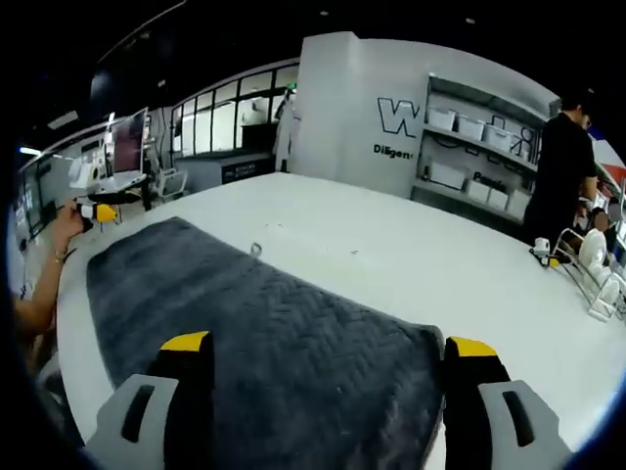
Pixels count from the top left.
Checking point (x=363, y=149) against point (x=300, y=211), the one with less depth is point (x=300, y=211).
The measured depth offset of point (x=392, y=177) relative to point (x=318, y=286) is two hundred four centimetres.
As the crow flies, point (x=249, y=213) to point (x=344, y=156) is two hundred twenty-three centimetres.
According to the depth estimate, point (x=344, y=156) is two hundred forty-seven centimetres from the camera.
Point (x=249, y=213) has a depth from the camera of fifty-six centimetres.
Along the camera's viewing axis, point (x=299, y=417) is fourteen centimetres out.
